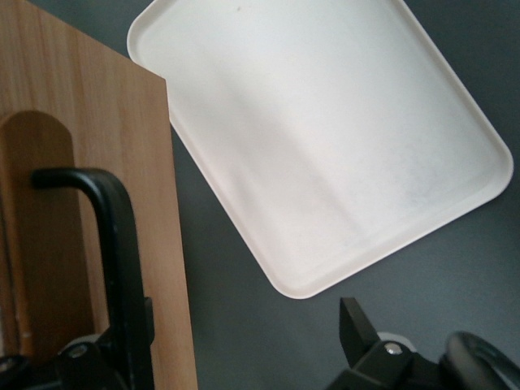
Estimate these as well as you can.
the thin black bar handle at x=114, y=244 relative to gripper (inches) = 1.5 left, 1.7 up, 1.9 back
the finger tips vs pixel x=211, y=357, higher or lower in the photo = higher
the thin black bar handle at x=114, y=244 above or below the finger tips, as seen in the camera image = above
